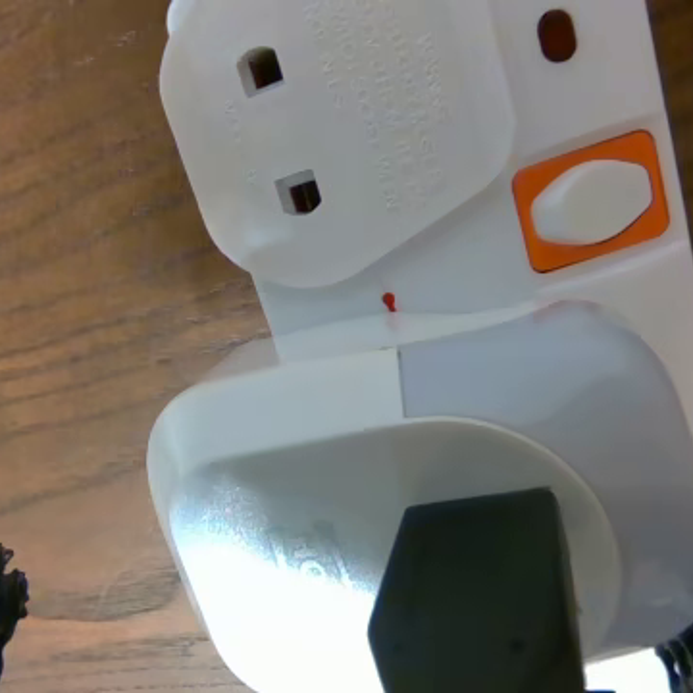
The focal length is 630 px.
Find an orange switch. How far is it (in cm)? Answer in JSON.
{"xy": [634, 151], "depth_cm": 8.9}
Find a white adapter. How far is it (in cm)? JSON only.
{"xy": [424, 137], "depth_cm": 8.8}
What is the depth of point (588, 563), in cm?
6.7
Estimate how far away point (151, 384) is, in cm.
14.5
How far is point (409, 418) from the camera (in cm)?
6.9
